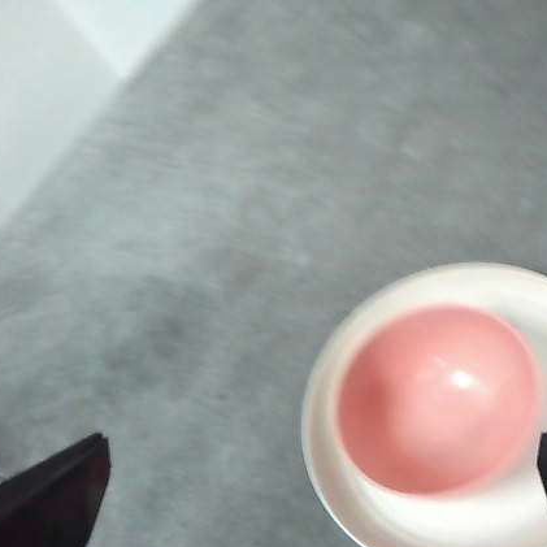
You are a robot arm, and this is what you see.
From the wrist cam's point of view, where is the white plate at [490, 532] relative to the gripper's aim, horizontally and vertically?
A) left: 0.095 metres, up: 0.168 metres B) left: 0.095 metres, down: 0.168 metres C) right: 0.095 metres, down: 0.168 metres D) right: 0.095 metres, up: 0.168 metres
C
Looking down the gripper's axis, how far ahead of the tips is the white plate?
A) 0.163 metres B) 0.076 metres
A
